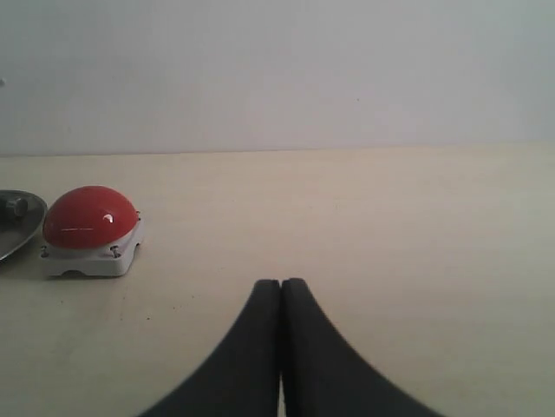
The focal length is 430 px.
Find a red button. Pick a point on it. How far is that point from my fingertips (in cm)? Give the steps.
Where the fingertips would meet: pixel (281, 310), depth ≈ 12.0 cm
Red button: pixel (91, 216), depth ≈ 38.8 cm
Ahead = object depth - fingertip depth = 38.8 - 12.0 = 26.8 cm
Right of the fingertips ≈ -16.8 cm
Down from the fingertips ≈ -1.0 cm
Total distance = sqrt(ahead^2 + right^2 + down^2) = sqrt(26.8^2 + (-16.8)^2 + (-1.0)^2) = 31.6 cm
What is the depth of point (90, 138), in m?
0.676
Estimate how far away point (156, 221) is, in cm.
50.8
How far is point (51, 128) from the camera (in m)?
0.663
